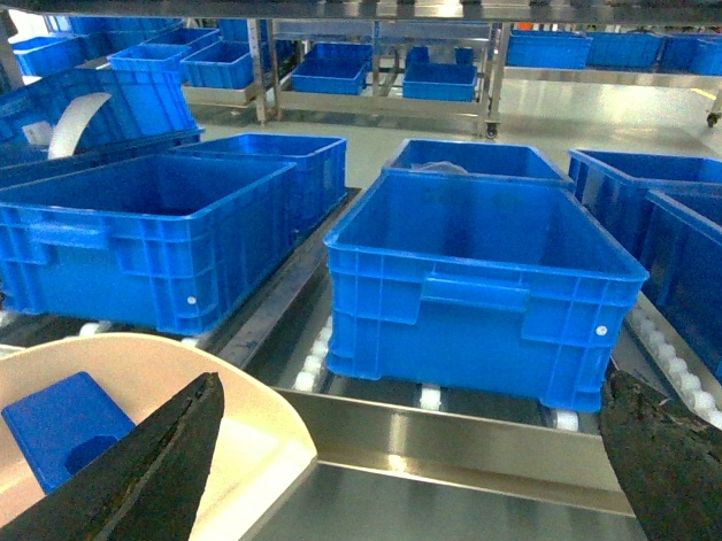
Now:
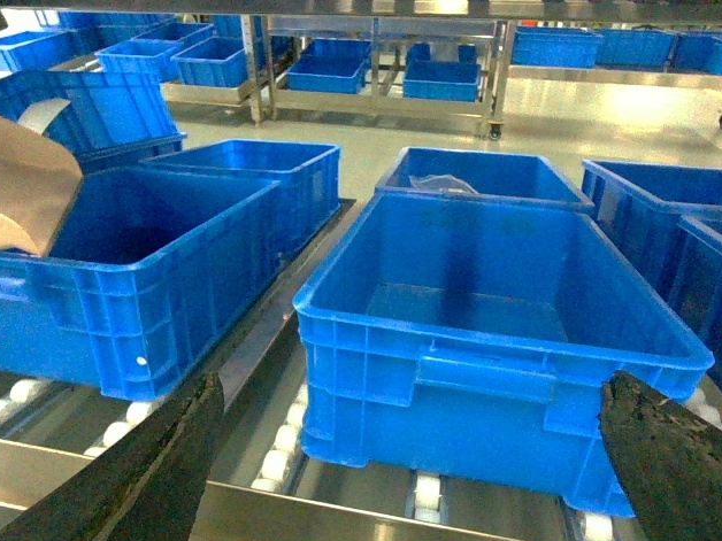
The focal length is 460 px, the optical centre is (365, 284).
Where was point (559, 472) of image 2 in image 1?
[535, 377]
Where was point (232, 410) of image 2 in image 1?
[266, 344]
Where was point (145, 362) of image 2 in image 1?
[194, 301]
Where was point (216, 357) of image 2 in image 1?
[246, 310]
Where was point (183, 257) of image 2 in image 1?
[223, 216]
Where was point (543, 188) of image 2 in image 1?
[531, 171]
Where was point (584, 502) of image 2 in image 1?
[556, 402]
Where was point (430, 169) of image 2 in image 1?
[429, 157]
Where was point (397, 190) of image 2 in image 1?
[400, 170]
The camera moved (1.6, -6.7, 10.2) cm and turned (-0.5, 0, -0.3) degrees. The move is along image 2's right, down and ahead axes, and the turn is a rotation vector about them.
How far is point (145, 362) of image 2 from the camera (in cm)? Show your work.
Match in image 1: (194, 301)
Lens distortion: small
With the camera's turn undone = (194, 301) rotated by (0.5, 0, 0.3) degrees = (194, 296)
Disparity in y = 296 − 362 = -66 px
Pixels from centre = 296 − 284 = 12 px
Depth = (focal length × move down − pixels from centre × move ahead) / disparity = (460 × (-6.7) − 12 × 10.2) / (-66) = (-3082 − 122.4) / (-66) = -3204.4 / (-66) = 48.6 cm
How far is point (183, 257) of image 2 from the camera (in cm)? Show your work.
Match in image 1: (223, 216)
Lens distortion: small
With the camera's turn undone = (223, 216) rotated by (0.5, 0, 0.3) degrees = (223, 211)
Disparity in y = 211 − 257 = -46 px
Pixels from centre = 211 − 284 = -73 px
Depth = (focal length × move down − pixels from centre × move ahead) / disparity = (460 × (-6.7) − (-73) × 10.2) / (-46) = (-3082 − (-744.6)) / (-46) = -2337.4 / (-46) = 50.8 cm
